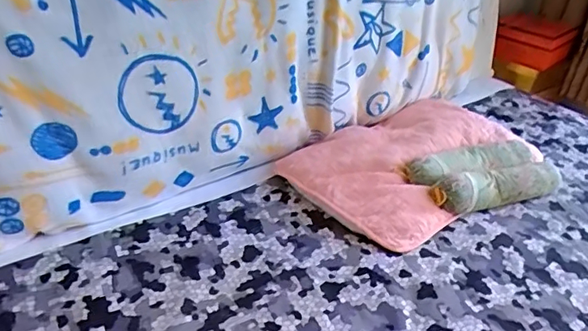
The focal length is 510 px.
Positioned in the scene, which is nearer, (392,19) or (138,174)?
(138,174)

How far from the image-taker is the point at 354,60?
52.07 inches

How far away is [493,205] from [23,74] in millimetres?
1018

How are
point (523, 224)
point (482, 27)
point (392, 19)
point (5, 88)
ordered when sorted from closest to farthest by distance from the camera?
point (5, 88)
point (523, 224)
point (392, 19)
point (482, 27)

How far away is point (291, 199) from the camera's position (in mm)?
1162

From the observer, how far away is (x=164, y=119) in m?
1.040

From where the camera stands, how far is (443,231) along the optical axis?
3.618ft

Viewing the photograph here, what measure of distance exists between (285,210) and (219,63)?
351mm

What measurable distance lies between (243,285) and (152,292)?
6.42 inches

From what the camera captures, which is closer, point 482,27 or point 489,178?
point 489,178

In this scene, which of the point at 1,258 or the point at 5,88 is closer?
the point at 5,88

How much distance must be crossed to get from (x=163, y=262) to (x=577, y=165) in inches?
44.49

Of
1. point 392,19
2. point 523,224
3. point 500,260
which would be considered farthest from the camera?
point 392,19

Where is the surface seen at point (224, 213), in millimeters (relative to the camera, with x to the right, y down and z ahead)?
(-150, 105, 1103)

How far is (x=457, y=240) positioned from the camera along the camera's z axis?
1083 mm

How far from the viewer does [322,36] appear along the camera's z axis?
1.224m

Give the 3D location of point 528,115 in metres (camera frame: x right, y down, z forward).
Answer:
(0.768, -0.163, 1.659)

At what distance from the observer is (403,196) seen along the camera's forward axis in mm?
1127

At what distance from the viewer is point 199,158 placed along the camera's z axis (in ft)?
3.715

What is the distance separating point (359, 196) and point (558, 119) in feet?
3.001

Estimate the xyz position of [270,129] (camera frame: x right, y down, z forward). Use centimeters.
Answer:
(-5.6, -8.7, 122.8)

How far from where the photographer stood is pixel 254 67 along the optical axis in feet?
3.730

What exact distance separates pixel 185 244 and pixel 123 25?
16.85 inches
